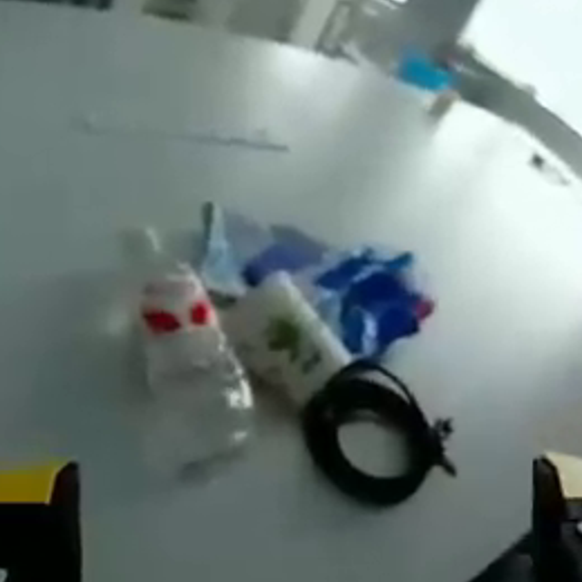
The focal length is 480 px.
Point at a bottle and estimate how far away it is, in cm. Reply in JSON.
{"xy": [198, 383], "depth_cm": 28.0}
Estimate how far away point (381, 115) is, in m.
1.02
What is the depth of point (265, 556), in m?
0.25
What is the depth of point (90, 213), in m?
0.41
